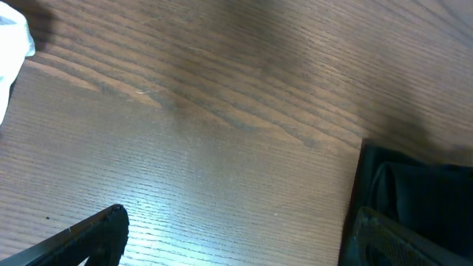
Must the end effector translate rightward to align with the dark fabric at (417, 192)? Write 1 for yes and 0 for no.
1
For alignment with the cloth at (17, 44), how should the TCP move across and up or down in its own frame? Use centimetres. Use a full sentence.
Move the gripper 17.5 centimetres to the left and 5.2 centimetres up.
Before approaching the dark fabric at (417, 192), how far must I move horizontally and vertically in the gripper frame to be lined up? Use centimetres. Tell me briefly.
Shift 19.2 centimetres to the right and 9.6 centimetres down.
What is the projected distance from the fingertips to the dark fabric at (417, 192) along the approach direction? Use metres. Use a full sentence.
Moving straight along its axis, the tool tip reaches the level of the dark fabric at (417, 192) after 0.129 metres.
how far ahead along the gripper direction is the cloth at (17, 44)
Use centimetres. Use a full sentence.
Depth-wise, along the approach, the cloth at (17, 44) lies in front of the fingers by 12.9 centimetres.
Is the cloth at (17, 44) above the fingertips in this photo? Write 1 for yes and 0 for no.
1.
